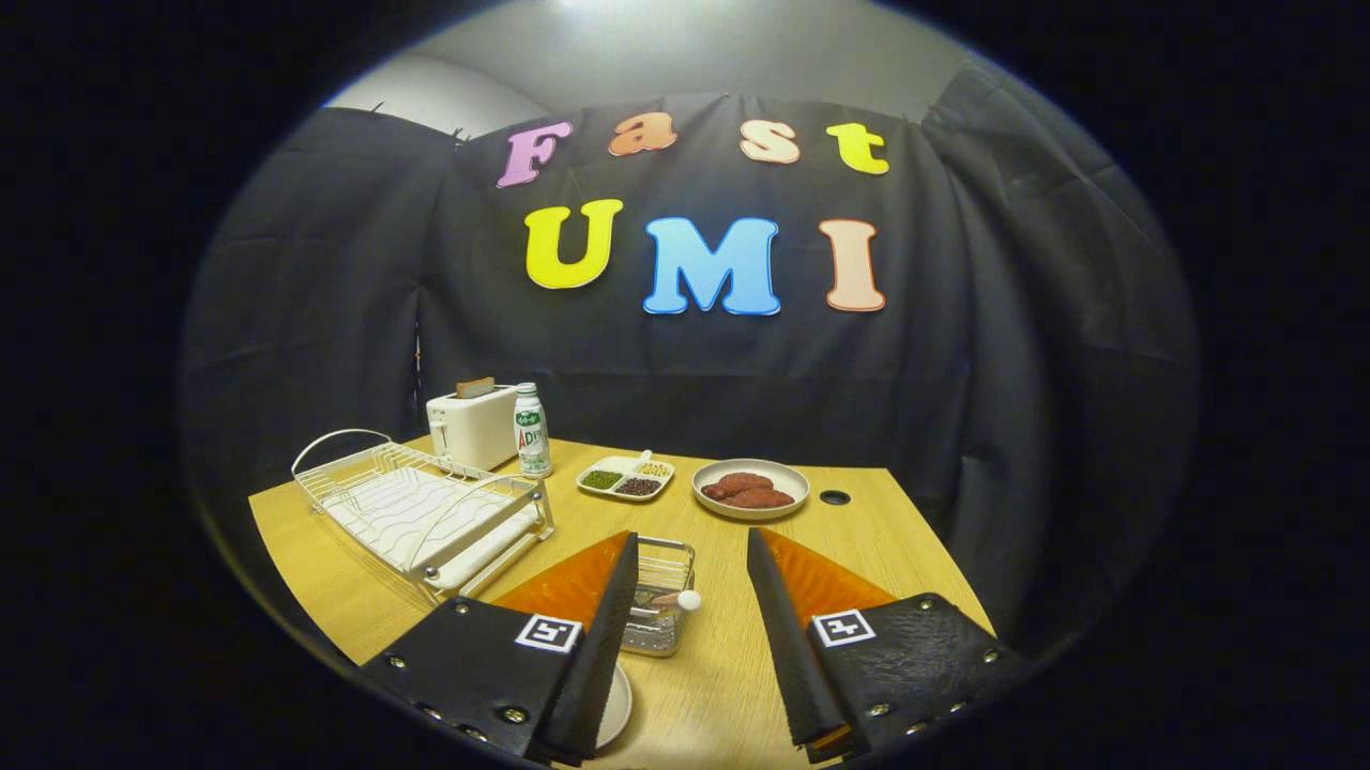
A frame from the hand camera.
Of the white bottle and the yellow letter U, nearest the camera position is the white bottle.
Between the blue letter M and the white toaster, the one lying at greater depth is the blue letter M.
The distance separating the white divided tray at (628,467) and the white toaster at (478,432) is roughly 30 cm.
